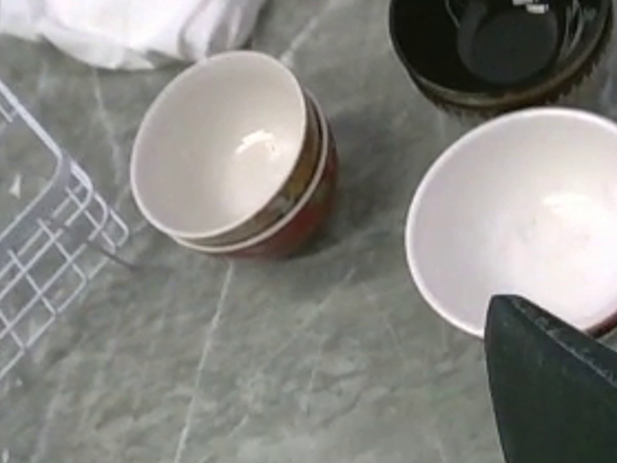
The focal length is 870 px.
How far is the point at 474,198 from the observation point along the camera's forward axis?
1.425ft

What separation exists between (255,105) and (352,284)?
12.1 cm

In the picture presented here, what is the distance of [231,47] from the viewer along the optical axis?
0.608m

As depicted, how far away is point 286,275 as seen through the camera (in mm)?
532

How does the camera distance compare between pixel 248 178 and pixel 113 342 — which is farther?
pixel 113 342

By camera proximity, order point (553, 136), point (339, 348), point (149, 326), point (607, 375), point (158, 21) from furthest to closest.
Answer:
1. point (158, 21)
2. point (149, 326)
3. point (339, 348)
4. point (553, 136)
5. point (607, 375)

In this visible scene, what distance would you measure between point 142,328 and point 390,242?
0.171 metres

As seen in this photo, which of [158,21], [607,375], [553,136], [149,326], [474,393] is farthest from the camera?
[158,21]

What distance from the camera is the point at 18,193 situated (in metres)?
0.658

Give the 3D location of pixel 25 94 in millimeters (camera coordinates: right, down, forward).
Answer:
(-234, -113, 704)

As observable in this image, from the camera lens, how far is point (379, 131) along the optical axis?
1.799 feet

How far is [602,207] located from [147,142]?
25.6 cm

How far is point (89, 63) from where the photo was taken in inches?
26.29

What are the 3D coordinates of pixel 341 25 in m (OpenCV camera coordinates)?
(0.022, -0.141, 0.596)

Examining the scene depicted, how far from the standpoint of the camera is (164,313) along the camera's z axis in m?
0.557

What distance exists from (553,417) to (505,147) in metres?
0.325

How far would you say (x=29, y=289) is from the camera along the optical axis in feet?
2.015

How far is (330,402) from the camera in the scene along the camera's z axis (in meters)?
0.488

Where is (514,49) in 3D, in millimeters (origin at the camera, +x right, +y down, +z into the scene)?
(113, -101, 485)

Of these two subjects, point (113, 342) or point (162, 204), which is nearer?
point (162, 204)

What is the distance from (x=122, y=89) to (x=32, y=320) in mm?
187

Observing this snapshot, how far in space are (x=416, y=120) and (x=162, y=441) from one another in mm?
248

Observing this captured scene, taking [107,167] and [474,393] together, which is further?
[107,167]
